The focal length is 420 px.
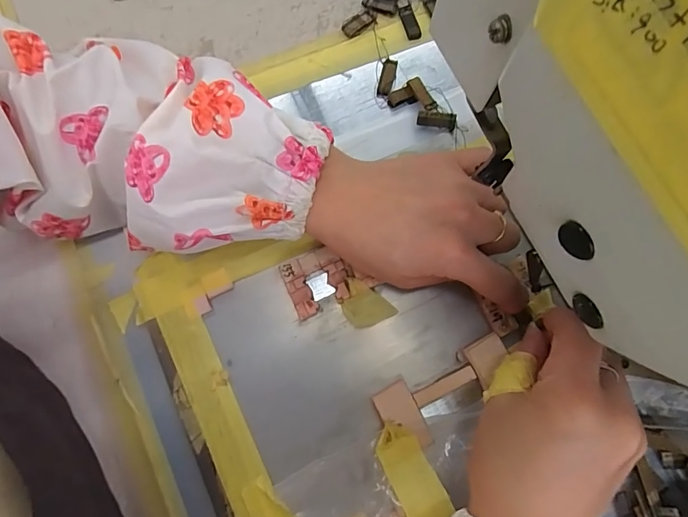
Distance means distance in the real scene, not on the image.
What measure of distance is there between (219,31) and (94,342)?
0.745ft

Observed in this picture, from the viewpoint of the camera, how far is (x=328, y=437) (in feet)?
0.782

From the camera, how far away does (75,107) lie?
0.210 m

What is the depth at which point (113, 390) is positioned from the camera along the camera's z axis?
0.814 feet

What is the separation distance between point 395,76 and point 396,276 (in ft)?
0.502

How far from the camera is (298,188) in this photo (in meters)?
0.208

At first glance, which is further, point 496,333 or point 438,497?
point 496,333

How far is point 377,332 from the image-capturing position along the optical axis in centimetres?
25.3

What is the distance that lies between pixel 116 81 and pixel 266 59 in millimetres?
115

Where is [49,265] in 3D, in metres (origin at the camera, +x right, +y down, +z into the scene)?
(-0.186, 0.004, 0.266)

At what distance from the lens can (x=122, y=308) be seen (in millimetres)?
255

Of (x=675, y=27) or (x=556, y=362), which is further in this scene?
(x=556, y=362)

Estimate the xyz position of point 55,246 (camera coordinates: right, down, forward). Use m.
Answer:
(-0.183, -0.008, 0.268)

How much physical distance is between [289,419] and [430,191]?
151 mm

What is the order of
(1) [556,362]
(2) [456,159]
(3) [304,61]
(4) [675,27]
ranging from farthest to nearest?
(3) [304,61], (2) [456,159], (1) [556,362], (4) [675,27]

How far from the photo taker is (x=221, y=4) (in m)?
0.310

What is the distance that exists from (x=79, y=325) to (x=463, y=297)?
0.237 meters

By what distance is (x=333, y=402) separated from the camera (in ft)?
0.800

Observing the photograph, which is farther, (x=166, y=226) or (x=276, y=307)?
(x=276, y=307)

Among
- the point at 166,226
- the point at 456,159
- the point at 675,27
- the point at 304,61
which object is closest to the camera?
the point at 675,27

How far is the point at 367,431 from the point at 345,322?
0.063m

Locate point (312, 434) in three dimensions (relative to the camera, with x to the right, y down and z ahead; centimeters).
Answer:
(-1.8, 10.0, 23.9)

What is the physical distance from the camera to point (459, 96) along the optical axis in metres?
0.292
